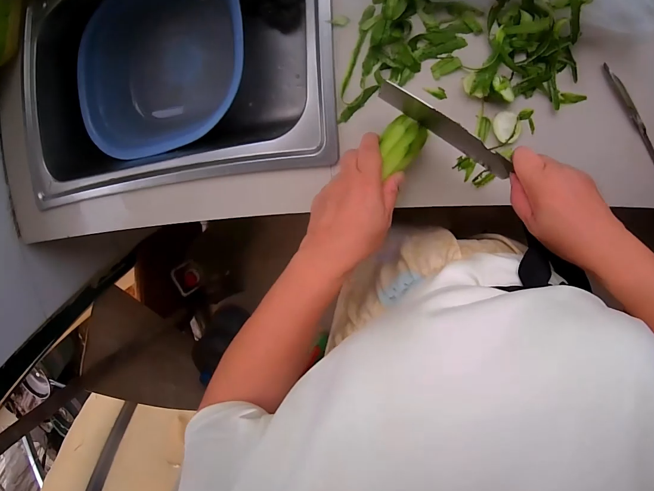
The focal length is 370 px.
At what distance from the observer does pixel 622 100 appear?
32.1cm

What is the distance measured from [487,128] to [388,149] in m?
0.122

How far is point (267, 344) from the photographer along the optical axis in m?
0.325

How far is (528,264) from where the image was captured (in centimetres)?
29.1

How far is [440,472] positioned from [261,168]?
363 millimetres

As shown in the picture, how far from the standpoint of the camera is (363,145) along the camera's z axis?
364 millimetres

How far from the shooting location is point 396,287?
0.376 meters

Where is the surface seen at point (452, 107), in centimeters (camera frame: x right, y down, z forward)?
(13.4, -15.5, 36.7)

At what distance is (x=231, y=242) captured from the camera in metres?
1.273

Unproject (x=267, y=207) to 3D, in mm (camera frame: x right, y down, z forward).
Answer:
(-70, -44, 425)

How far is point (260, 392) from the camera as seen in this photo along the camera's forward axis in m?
0.313

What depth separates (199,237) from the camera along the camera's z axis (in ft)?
3.843

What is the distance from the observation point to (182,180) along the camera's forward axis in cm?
43.8

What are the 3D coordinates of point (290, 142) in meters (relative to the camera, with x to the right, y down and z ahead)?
(-0.044, -0.117, 0.406)
